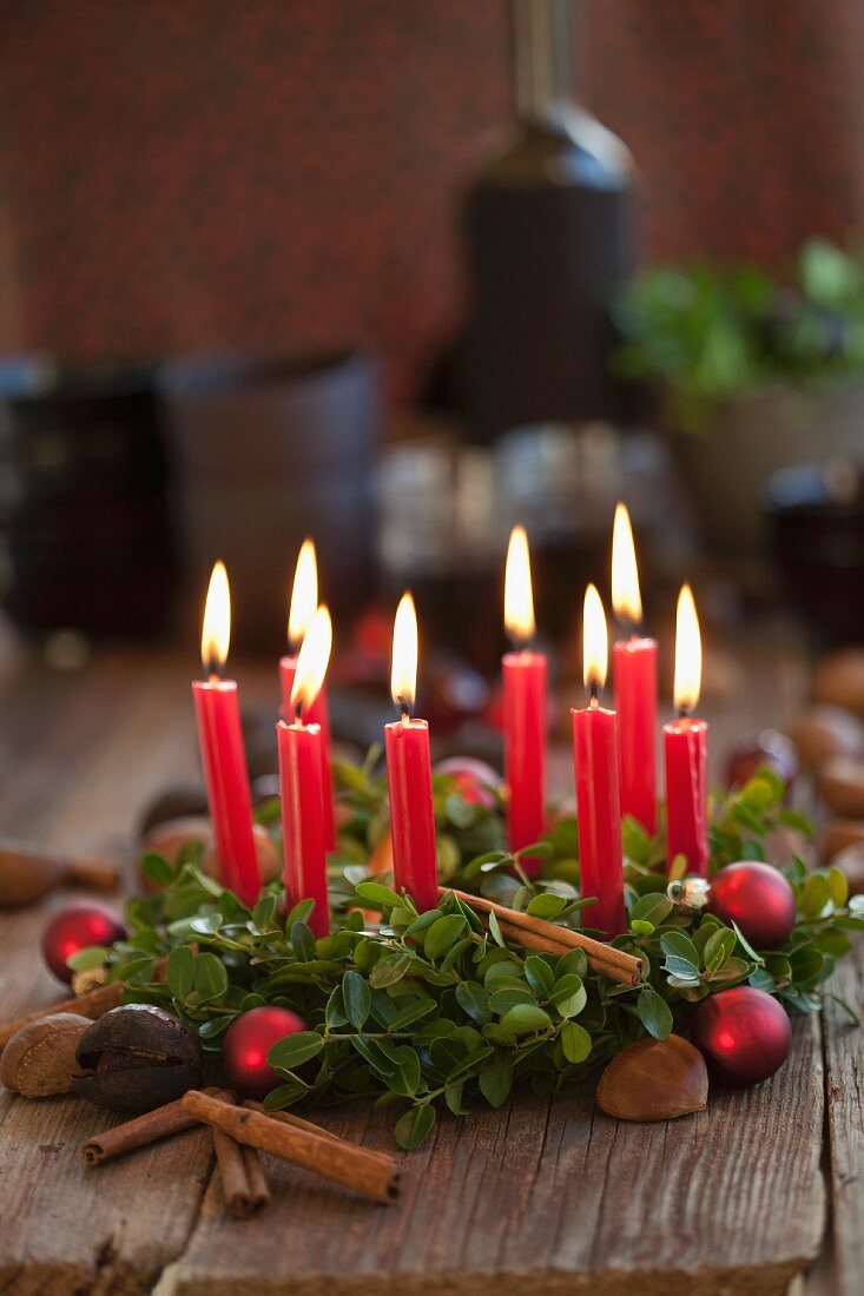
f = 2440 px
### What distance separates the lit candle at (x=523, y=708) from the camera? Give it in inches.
29.4

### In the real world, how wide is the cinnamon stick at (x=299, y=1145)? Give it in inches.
0.4

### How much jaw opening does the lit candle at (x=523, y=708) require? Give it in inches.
0.5

